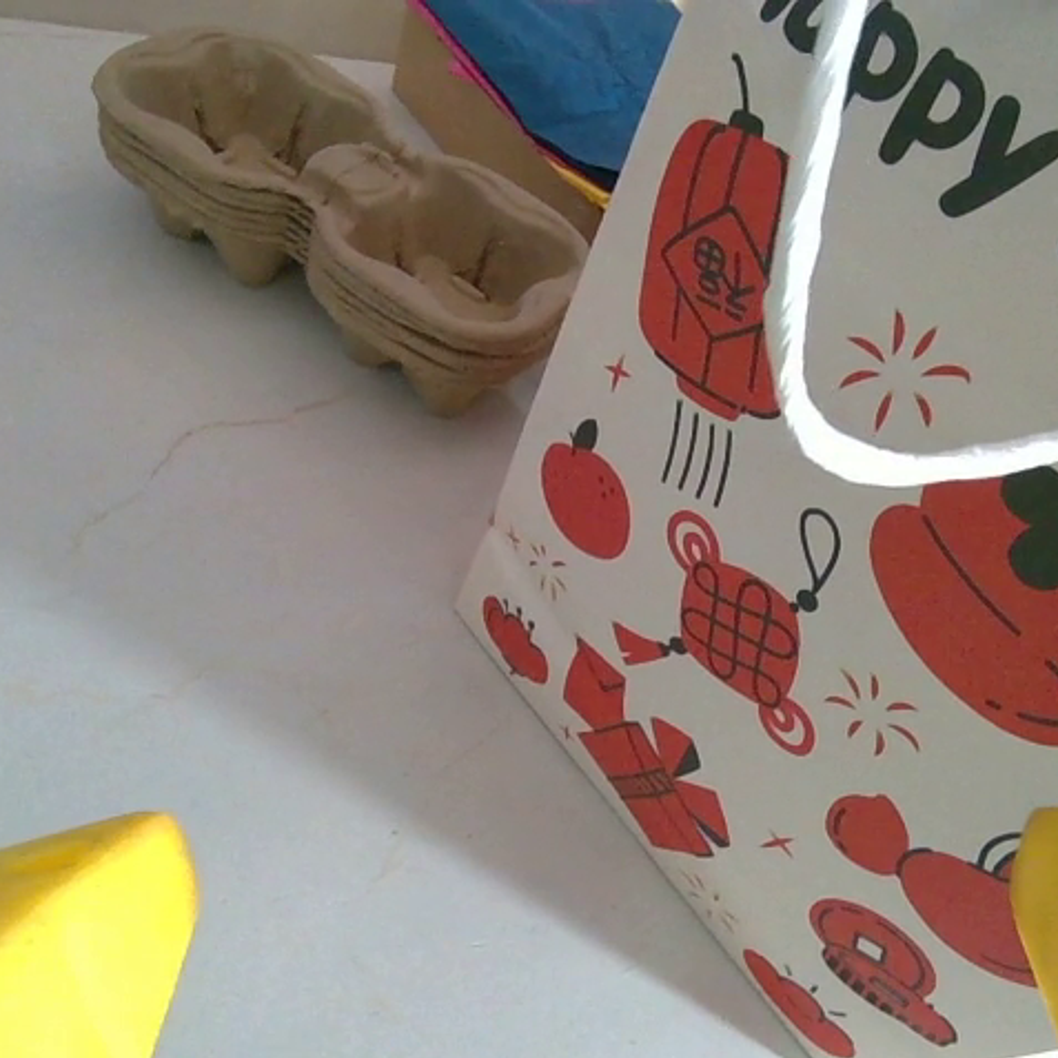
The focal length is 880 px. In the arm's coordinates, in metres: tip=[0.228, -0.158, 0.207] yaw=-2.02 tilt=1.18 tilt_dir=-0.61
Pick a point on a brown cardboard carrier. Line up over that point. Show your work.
Brown cardboard carrier: pixel (353, 222)
Going straight down, the gripper lands: below the picture
Offset right in the picture ≈ -0.058 m
Offset up in the picture ≈ 0.291 m
Picture right, in the arm's axes = (cos(yaw), sin(yaw)) = (cos(-2.02), sin(-2.02)) = (-0.434, -0.901)
Picture up, in the arm's axes = (-sin(yaw), cos(yaw)) = (0.901, -0.434)
Move = offset right × picture right + offset up × picture up = -0.058 × (-0.434, -0.901) + 0.291 × (0.901, -0.434) = (0.287, -0.074) m
Goal = tip + move = (0.228, -0.158) + (0.287, -0.074) = (0.515, -0.232) m
Distance to move = √(0.287² + (-0.074)²) = 0.296 m
Lined up before the move (within 0.02 m)? 0.296 ≥ 0.02, so no
